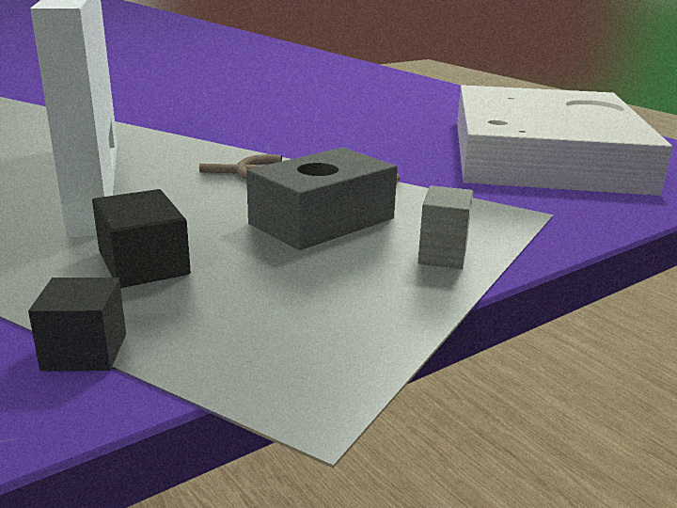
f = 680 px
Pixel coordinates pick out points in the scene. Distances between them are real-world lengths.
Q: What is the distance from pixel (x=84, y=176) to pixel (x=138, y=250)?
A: about 7 cm
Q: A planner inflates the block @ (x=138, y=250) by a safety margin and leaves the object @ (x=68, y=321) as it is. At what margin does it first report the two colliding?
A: about 4 cm
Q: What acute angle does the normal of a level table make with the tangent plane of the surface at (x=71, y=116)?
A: about 0°
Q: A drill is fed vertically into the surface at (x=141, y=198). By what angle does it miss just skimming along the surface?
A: about 90°
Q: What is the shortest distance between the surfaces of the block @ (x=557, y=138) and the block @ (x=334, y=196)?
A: about 8 cm
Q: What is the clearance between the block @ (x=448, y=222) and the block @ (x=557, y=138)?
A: about 10 cm
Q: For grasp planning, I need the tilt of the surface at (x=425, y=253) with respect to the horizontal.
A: about 90°
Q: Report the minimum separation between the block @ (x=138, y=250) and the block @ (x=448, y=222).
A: about 11 cm
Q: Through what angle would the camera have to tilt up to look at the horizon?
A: about 25°
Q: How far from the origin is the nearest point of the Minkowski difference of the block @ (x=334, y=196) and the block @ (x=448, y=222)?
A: about 3 cm
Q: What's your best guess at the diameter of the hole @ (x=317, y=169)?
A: about 2 cm
